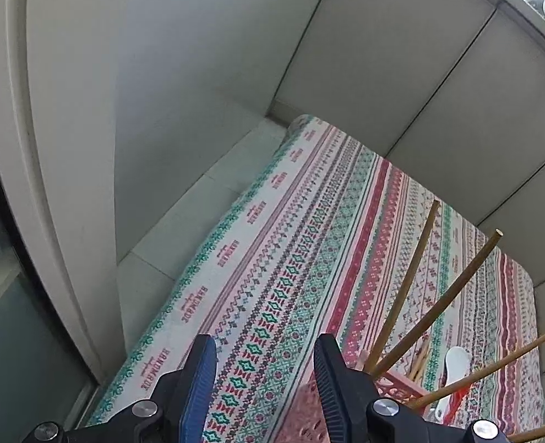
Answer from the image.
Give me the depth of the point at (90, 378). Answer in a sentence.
In this image, the depth of the point at (90, 378) is roughly 14.4 inches.

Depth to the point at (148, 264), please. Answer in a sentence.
From where the picture was taken, the point at (148, 264) is about 26.6 inches away.

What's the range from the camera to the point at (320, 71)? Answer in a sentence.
The camera sees the point at (320, 71) at a depth of 37.2 inches.

